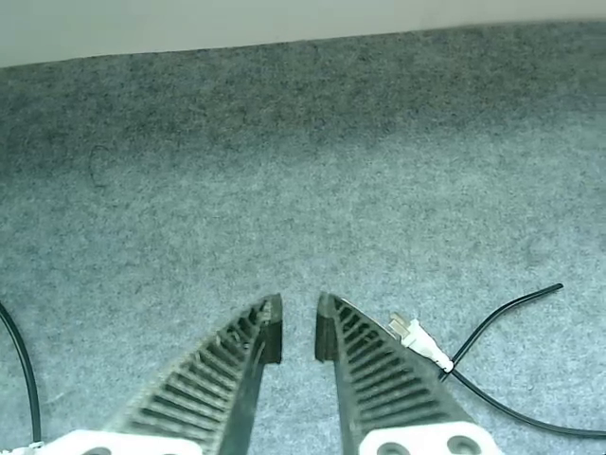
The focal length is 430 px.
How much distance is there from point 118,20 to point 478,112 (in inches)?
11.65

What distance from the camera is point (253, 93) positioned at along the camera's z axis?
0.353m

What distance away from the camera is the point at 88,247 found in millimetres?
312

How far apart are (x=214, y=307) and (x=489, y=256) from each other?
0.685ft

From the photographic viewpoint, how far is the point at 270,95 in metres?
0.353

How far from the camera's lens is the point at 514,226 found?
1.102ft

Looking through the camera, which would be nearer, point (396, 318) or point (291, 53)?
point (396, 318)

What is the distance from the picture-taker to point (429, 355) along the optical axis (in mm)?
292

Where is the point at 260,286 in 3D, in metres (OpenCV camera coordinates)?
(-0.039, 0.043, 0.310)

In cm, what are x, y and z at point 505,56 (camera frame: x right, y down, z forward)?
(16.9, -15.2, 38.0)

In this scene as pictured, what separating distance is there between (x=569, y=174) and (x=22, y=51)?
0.451m

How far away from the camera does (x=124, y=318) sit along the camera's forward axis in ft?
0.983

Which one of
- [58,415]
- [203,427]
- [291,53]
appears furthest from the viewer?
[291,53]

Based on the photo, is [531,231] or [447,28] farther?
[447,28]

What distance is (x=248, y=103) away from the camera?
0.350 meters

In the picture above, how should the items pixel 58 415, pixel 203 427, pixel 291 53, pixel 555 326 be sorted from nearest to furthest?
pixel 203 427 < pixel 58 415 < pixel 555 326 < pixel 291 53

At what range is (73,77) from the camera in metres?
0.348

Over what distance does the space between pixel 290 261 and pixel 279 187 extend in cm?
5.9

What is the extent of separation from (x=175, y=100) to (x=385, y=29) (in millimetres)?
190

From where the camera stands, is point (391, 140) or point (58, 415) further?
point (391, 140)

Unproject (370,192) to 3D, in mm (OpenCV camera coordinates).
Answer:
(44, -27, 335)

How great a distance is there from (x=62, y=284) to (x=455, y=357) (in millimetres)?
282

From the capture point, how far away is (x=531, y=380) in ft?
0.999
